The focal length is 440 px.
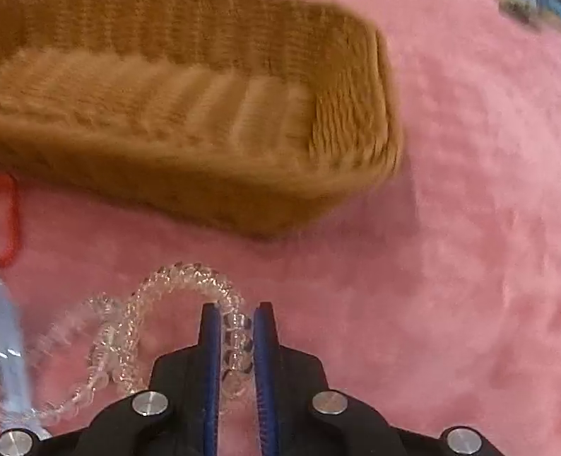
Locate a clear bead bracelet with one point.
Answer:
(65,336)

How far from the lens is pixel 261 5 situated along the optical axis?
0.860ft

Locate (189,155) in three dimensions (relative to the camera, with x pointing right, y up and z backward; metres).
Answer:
(-0.030, 0.024, -0.141)

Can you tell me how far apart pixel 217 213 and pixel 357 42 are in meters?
0.147

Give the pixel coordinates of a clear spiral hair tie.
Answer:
(184, 285)

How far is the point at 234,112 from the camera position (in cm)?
24.5

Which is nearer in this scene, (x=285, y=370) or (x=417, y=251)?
(x=285, y=370)

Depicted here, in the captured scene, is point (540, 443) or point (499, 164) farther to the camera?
point (499, 164)

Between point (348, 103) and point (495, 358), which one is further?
point (348, 103)

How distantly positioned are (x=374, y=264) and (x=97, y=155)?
0.128m

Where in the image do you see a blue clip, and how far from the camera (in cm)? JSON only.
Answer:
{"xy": [7, 335], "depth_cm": 13.2}

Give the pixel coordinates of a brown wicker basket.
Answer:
[127, 165]

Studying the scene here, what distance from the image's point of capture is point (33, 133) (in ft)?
0.456

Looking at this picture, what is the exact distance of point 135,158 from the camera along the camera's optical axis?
14.1cm

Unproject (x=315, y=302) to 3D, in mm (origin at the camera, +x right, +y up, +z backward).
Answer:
(15, -31, -179)

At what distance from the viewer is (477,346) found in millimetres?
176

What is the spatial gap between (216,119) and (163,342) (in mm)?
133

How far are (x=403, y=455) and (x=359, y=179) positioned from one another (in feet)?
0.318

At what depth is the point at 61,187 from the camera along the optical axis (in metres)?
0.195

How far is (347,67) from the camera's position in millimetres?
245

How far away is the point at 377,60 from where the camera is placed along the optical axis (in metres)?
0.214
